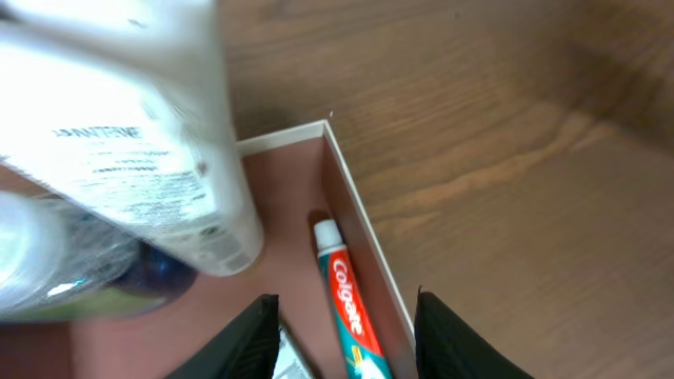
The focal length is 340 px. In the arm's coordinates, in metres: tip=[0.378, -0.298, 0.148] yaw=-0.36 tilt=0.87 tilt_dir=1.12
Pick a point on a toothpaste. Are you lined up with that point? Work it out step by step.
Toothpaste: pixel (363, 357)
Going straight down, the gripper lands at: (315, 327)
Error right in the image ~ 0.029 m
Error up in the image ~ -0.017 m
Image right, in the arm's axes = (cos(yaw), sin(yaw)) = (cos(-0.36), sin(-0.36)) = (0.936, -0.352)
Image up, in the arm's axes = (-sin(yaw), cos(yaw)) = (0.352, 0.936)
Move = error right * image right + error up * image up = 0.029 * (0.936, -0.352) + (-0.017) * (0.352, 0.936) = (0.021, -0.026) m
Goal = tip + move = (0.378, -0.298) + (0.021, -0.026) = (0.399, -0.324) m
Length of the move = sqrt(0.021**2 + (-0.026)**2) = 0.033 m
Lined up (within 0.02 m)? 0.033 >= 0.02, so no
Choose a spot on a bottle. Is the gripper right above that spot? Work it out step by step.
Bottle: pixel (130, 122)
Going straight down, the gripper lands at: (315, 327)
Error right in the image ~ -0.052 m
Error up in the image ~ 0.040 m
Image right, in the arm's axes = (cos(yaw), sin(yaw)) = (cos(-0.36), sin(-0.36)) = (0.936, -0.352)
Image up, in the arm's axes = (-sin(yaw), cos(yaw)) = (0.352, 0.936)
Move = error right * image right + error up * image up = -0.052 * (0.936, -0.352) + 0.040 * (0.352, 0.936) = (-0.035, 0.056) m
Goal = tip + move = (0.378, -0.298) + (-0.035, 0.056) = (0.343, -0.242) m
Length of the move = sqrt((-0.035)**2 + 0.056**2) = 0.066 m
Lined up (within 0.02 m)? 0.066 >= 0.02, so no
